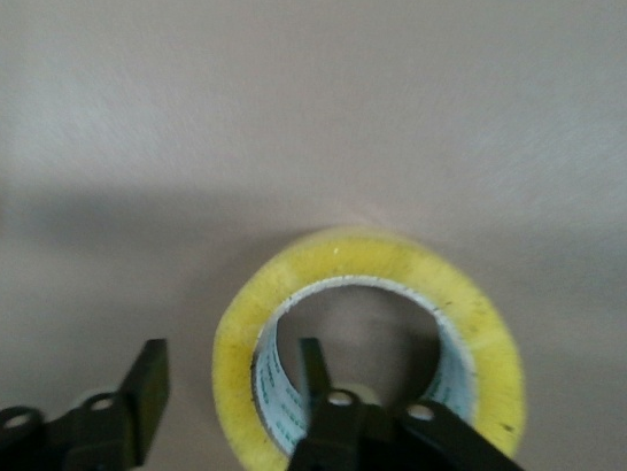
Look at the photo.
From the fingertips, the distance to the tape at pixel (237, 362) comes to 1.1 cm.
